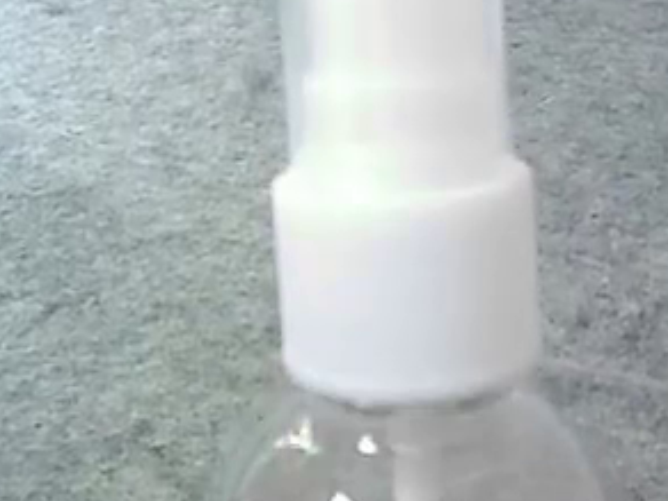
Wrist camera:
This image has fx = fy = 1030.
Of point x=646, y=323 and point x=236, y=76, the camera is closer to point x=646, y=323.
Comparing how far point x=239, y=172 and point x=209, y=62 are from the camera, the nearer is point x=239, y=172.
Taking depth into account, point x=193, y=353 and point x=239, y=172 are four inches apart.
